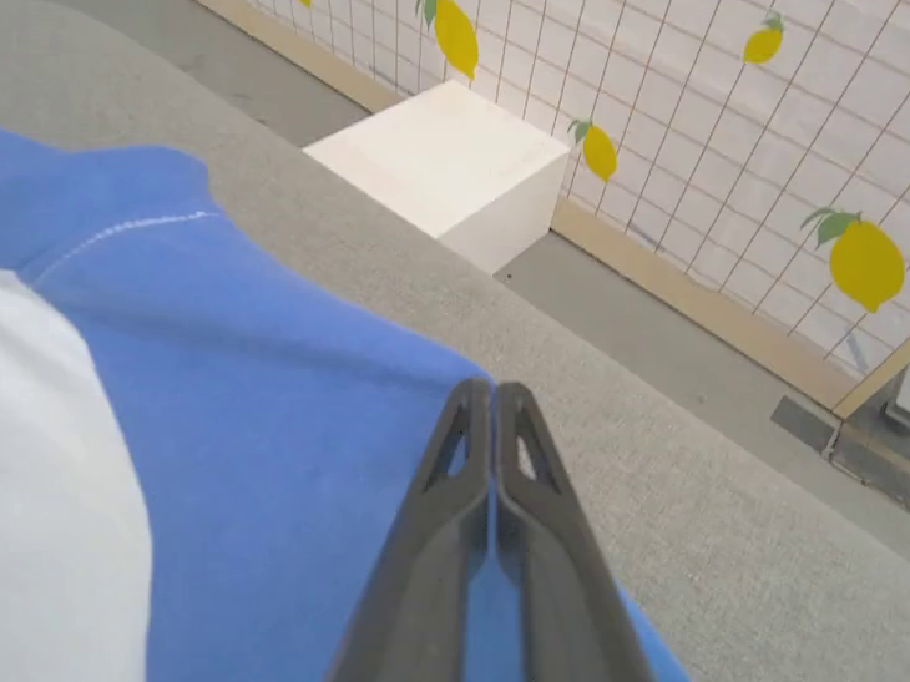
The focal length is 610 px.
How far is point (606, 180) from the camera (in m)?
0.801
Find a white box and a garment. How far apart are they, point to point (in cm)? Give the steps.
White box: at (449, 170), depth: about 74.8 cm
Garment: at (257, 417), depth: about 18.4 cm
Gap across the image: about 23.6 cm
Depth gap = 74.8 - 18.4 = 56.4 cm
Total distance = sqrt(gap across the image^2 + depth gap^2) = sqrt(23.6^2 + 56.4^2) = 61.1 cm
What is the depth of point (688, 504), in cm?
27.4
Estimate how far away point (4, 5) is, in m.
0.481
